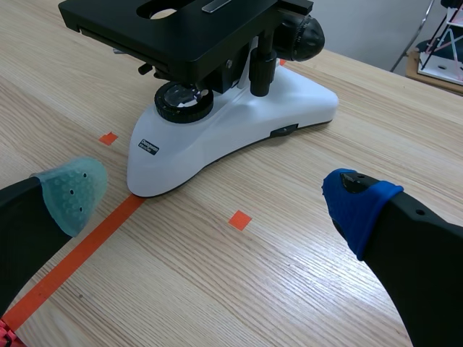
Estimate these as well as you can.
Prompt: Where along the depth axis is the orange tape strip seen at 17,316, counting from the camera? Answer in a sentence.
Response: That's 25.0cm.

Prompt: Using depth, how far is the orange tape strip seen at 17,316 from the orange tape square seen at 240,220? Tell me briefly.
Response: Close to 22.4cm.

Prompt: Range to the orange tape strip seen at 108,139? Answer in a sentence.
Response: The camera is 37.8cm from the orange tape strip seen at 108,139.

